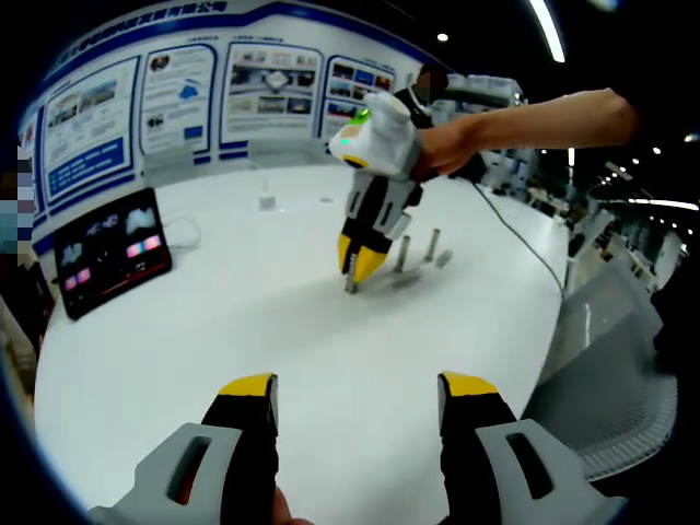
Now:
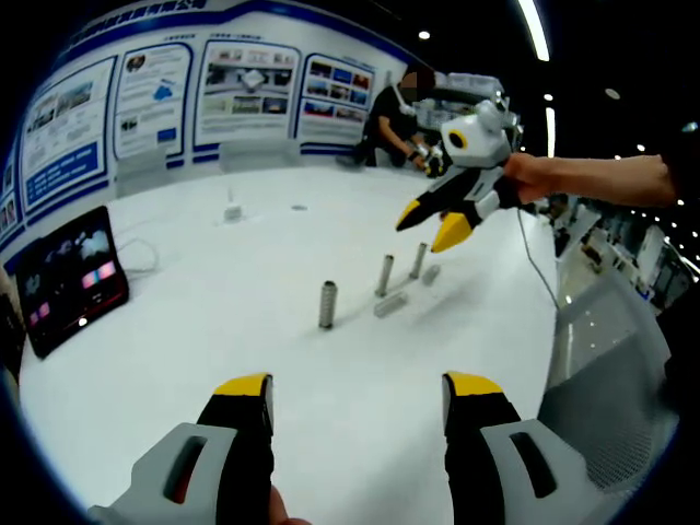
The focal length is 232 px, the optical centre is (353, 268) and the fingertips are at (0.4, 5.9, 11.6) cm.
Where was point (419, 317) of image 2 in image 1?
[432, 299]
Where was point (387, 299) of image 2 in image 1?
[403, 279]
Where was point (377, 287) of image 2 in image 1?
[395, 265]
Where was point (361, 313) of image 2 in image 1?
[379, 292]
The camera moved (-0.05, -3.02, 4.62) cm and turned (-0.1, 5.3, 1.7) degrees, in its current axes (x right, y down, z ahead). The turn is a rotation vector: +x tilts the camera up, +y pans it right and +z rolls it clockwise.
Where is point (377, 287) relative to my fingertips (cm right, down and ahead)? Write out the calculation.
Same point in image 1: (395, 265)
Lens distortion: small
Corrected for the turn = (395, 265) rotated by (0.1, -5.3, -1.7) degrees = (373, 264)
Parallax in y = 264 - 287 = -23 px
Pixels from centre = 264 - 268 = -4 px
Depth = (focal length * move down - pixels from centre * move ahead) / parallax = (232 * (-3.02) - (-4) * 4.62) / (-23) = (-700.64 - (-18.48)) / (-23) = -682.16 / (-23) = 29.7 cm
Right of the camera = (x - centre x) * depth / focal length = (377 - 353) * 29.7 / 232 = 3.1 cm
Down from the camera = (y - centre y) * depth / focal length = (287 - 268) * 29.7 / 232 = 2.4 cm
Offset = (right, down, depth) - fingertips = (3.1, 2.4, 29.7) - (0.4, 5.9, 11.6) = (2.7, -3.5, 18.1) cm
Between the fingers? no
